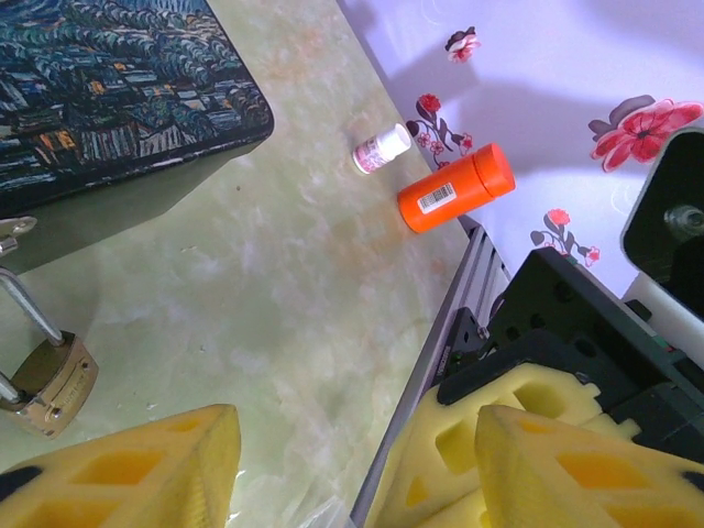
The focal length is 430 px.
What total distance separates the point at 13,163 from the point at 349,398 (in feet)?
0.773

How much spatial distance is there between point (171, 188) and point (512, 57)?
52.6 cm

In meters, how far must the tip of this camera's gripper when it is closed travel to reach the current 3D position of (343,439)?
0.197

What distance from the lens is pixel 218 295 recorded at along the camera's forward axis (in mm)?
239

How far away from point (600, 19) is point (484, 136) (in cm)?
18.3

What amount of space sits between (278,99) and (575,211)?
45.6cm

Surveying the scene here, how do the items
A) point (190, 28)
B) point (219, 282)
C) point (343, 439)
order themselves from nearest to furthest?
point (190, 28)
point (219, 282)
point (343, 439)

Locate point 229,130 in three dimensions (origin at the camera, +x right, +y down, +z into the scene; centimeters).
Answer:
(-4.6, -5.0, 16.3)

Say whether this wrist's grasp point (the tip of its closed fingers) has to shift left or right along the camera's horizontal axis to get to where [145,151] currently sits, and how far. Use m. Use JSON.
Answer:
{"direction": "left", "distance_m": 0.064}

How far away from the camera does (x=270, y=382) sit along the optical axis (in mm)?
245

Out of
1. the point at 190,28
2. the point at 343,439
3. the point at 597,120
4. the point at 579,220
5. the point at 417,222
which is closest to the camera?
the point at 190,28

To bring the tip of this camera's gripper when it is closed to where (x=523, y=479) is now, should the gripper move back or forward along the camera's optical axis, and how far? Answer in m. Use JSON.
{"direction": "back", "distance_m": 0.026}

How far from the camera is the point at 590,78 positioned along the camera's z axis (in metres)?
0.530

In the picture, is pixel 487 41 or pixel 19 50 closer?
pixel 19 50

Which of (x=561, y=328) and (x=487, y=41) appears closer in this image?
(x=561, y=328)

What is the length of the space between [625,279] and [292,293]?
54.8cm

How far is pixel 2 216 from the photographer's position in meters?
0.096

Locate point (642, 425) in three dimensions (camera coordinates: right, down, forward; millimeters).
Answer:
(68, 38, 100)

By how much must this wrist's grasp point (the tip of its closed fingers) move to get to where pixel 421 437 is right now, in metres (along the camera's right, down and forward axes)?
(0.016, 0.012, 0.009)

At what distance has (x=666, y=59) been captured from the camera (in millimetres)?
497

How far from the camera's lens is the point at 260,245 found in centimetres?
27.8

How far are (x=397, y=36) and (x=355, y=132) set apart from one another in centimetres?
23.7

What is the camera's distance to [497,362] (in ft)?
0.373

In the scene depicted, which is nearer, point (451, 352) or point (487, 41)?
point (451, 352)

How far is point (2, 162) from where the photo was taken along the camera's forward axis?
9.9cm

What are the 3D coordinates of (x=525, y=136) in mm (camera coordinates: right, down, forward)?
(236, -173, 587)

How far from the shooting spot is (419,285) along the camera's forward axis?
432mm
